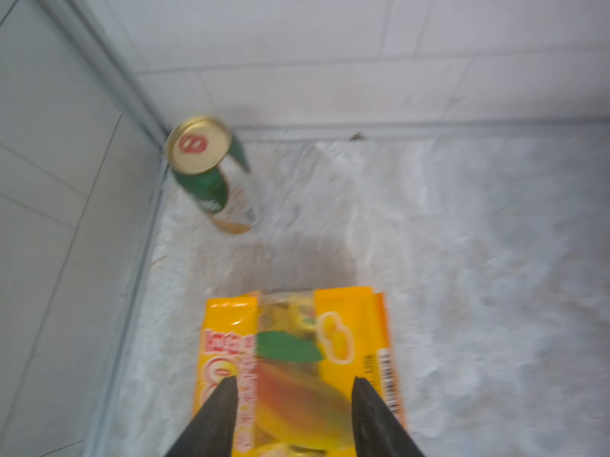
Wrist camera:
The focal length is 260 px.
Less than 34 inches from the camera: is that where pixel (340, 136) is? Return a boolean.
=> true
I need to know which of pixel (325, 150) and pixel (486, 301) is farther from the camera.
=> That would be pixel (325, 150).
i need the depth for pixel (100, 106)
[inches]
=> It's about 10 inches away.
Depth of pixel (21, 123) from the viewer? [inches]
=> Estimated at 8 inches.
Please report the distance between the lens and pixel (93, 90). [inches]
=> 10 inches or so.
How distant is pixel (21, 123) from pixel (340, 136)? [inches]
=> 12 inches
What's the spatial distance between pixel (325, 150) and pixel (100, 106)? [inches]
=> Just about 10 inches.
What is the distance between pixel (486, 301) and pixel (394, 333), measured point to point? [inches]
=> ~4 inches
